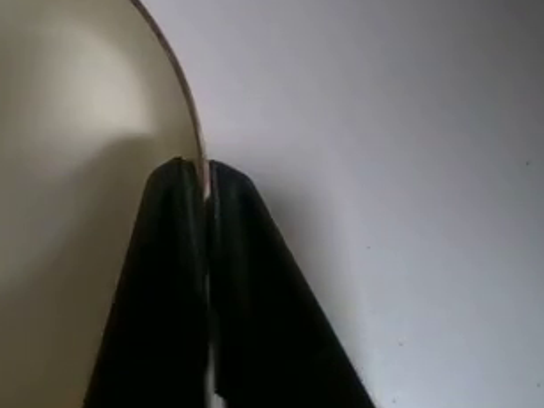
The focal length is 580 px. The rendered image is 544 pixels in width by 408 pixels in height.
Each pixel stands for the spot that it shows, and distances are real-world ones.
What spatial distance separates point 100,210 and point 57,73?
0.040m

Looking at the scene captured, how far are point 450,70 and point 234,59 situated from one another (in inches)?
2.23

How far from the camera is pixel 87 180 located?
153 mm

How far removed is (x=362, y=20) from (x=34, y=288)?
114 mm

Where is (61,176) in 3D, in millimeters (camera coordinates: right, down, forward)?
(-58, -8, 154)

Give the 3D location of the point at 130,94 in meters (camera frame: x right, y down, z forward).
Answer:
(-0.037, -0.029, 0.149)

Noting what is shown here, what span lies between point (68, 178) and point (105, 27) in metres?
0.042

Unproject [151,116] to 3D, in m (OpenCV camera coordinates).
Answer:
(-0.031, -0.023, 0.147)

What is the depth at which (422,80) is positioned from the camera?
16.2 cm

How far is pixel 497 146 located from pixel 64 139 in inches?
4.52

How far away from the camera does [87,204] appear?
0.502 ft

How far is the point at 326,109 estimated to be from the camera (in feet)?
0.516

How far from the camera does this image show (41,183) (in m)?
0.154

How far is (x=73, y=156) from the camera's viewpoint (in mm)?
153

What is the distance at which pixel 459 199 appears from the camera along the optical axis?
0.535ft

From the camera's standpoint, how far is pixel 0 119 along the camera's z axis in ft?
0.501

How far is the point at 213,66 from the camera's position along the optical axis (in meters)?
0.154
